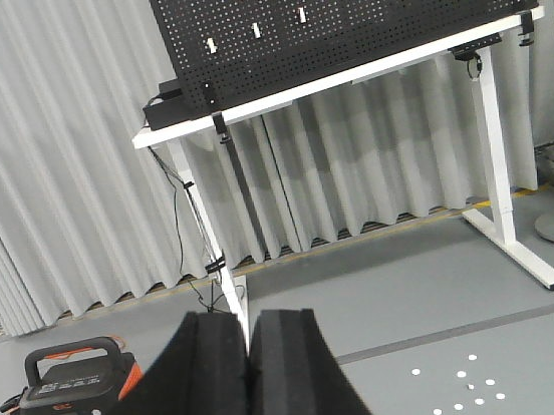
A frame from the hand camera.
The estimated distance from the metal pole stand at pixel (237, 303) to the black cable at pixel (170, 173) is 54.4 cm.
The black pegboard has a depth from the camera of 133.9 cm.
